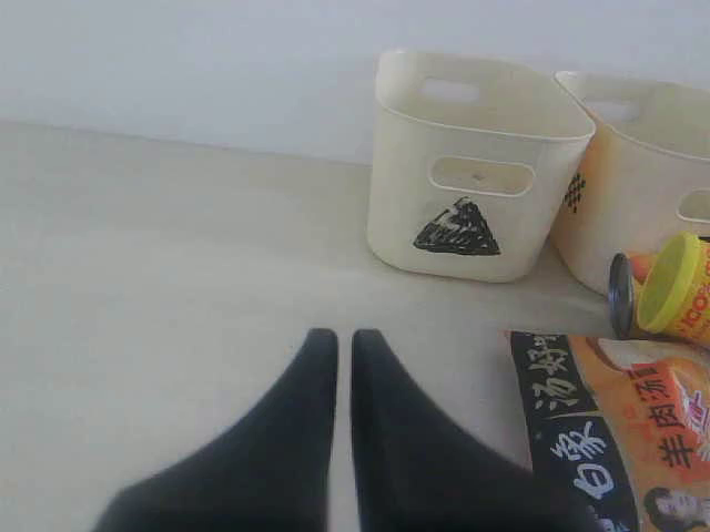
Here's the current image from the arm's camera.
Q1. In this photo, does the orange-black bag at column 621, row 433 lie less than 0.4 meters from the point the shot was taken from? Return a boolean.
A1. true

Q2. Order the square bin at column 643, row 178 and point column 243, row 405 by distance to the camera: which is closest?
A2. point column 243, row 405

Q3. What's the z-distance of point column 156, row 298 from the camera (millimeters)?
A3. 412 millimeters

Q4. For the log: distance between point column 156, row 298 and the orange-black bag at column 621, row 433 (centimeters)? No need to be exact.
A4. 32 centimeters

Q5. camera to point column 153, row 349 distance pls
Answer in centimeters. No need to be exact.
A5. 37 centimeters

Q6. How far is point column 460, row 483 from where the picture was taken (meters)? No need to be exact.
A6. 0.06 meters

